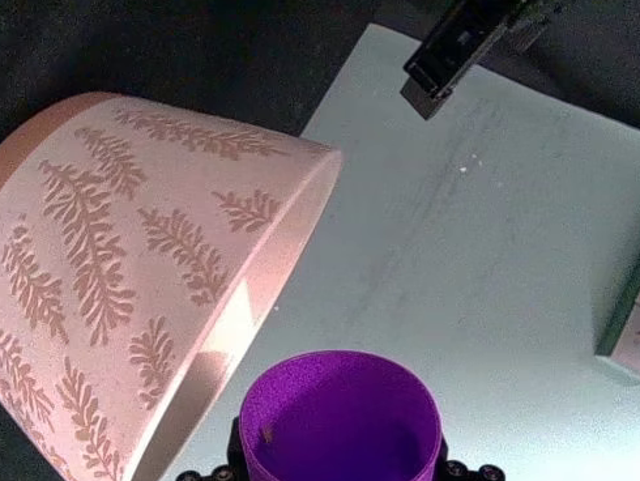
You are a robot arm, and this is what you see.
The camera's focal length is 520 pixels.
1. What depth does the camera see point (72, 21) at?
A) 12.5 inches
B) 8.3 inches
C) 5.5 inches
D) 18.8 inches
C)
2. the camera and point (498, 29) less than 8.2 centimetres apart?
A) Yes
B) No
B)
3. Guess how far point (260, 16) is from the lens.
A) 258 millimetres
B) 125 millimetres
A)
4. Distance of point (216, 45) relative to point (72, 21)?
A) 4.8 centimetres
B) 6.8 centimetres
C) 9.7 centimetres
C)
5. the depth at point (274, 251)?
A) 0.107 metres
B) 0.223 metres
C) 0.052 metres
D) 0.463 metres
B)
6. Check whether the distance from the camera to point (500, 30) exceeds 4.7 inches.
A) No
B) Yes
B)
